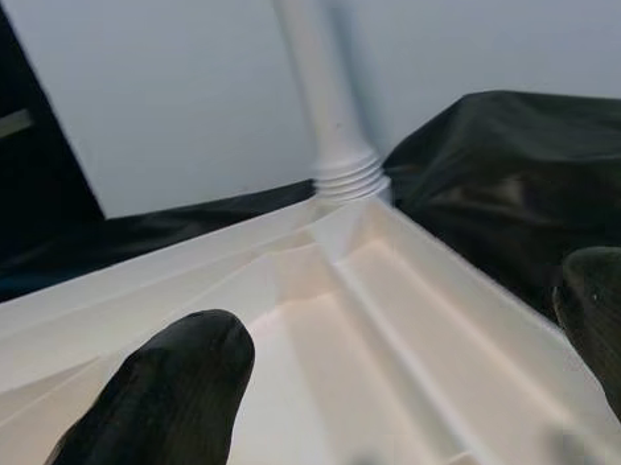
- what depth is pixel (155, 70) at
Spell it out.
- Twenty inches
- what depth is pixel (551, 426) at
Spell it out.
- Seven inches
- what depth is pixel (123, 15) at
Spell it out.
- Twenty inches
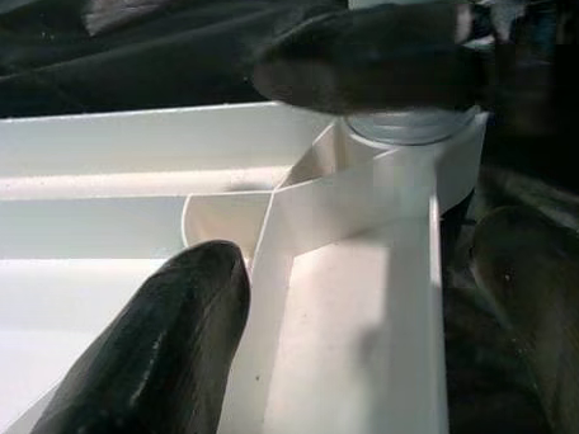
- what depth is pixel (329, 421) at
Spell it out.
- Five inches
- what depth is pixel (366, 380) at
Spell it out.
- Five inches
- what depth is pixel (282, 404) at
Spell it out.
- Six inches
